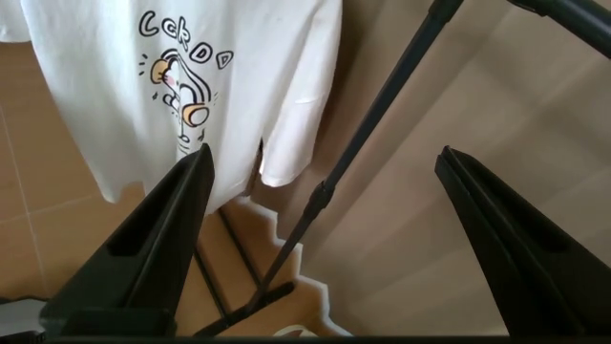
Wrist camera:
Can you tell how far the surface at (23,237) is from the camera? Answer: Roughly 92.6 centimetres.
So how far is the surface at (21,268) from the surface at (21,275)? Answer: My estimate is 2.3 centimetres.
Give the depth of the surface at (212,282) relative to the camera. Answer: Its depth is about 105.9 centimetres.
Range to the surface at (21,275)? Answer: 87.7 centimetres from the camera.
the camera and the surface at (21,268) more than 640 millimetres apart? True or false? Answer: True
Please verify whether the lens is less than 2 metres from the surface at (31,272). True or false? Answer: True
